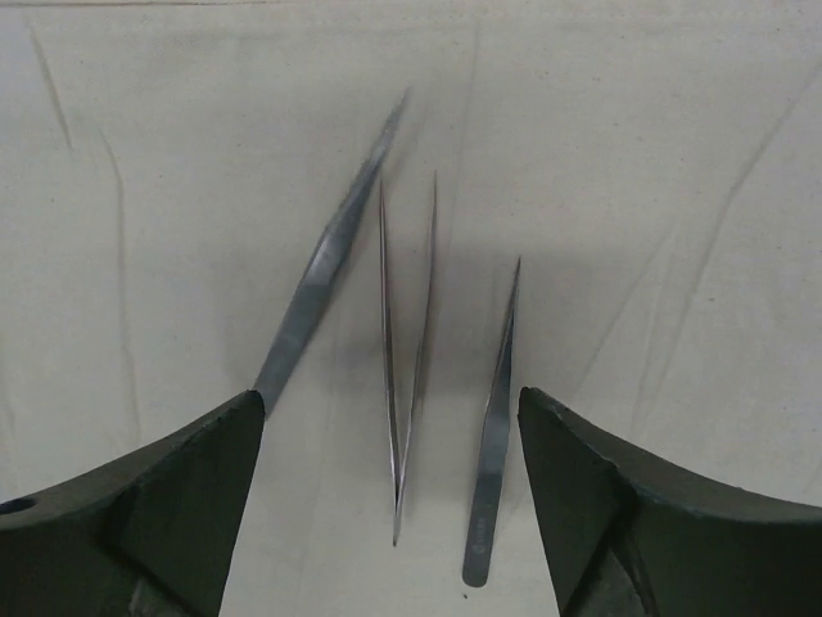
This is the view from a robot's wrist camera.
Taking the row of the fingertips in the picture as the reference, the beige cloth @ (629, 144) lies above it.
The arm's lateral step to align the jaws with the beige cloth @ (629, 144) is 7.1 cm right.
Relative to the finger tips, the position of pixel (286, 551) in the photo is lower.
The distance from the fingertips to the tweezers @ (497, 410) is 4.7 cm.
